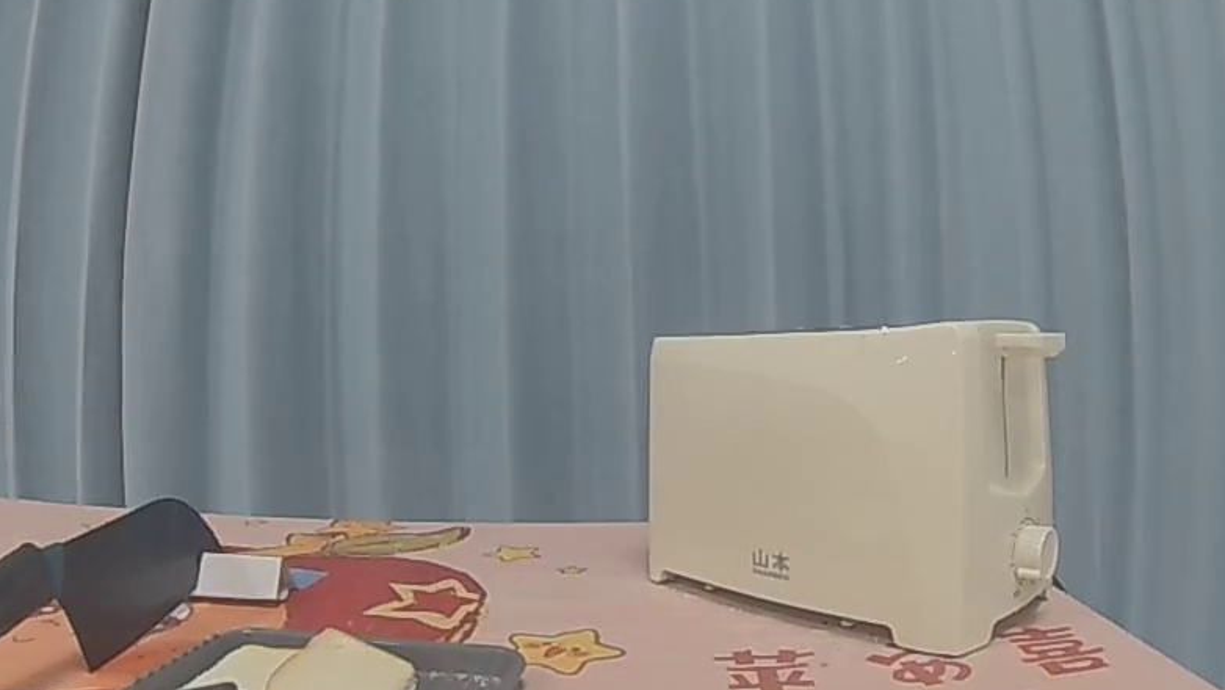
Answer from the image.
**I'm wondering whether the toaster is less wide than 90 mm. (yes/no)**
no

